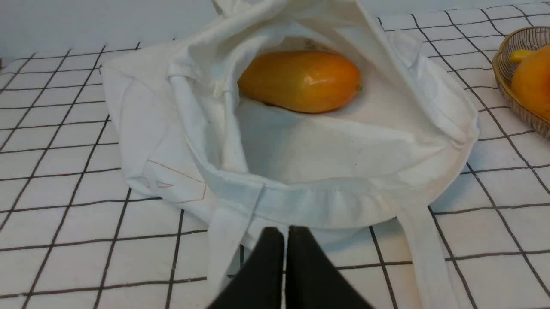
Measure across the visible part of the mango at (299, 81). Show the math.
Real size ≈ 6.0 cm
Opposite edges: (299, 50), (299, 112)
Apparent size = 112 - 50 = 62 px
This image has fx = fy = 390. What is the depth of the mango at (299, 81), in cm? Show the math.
Depth = focal length × real size / apparent size = 390 × 6.0 / 62 = 37.7 cm
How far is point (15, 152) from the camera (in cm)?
40.4
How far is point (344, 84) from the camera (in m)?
0.374
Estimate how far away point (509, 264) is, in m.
0.270
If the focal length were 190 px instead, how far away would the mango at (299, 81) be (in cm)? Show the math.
Depth = focal length × real size / apparent size = 190 × 6.0 / 62 = 18.4 cm
